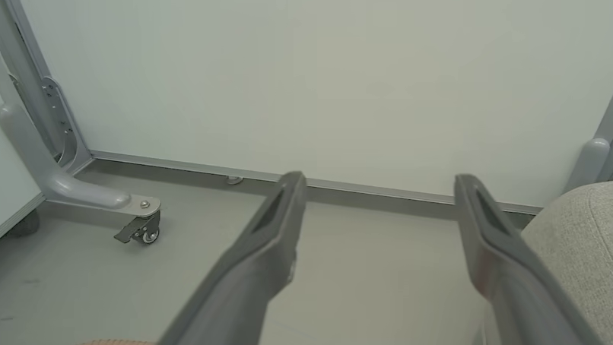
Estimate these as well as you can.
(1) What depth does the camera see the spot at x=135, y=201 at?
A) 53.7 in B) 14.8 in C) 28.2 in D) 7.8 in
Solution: C)
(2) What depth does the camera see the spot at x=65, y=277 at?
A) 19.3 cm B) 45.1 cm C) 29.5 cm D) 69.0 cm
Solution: D)
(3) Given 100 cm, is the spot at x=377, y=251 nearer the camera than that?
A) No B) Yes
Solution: B)
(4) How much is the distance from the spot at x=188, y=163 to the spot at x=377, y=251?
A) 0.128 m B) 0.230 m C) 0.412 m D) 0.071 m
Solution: C)
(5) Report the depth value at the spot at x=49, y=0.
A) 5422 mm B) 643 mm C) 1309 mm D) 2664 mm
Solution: B)
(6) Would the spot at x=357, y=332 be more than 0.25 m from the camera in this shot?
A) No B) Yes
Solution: B)
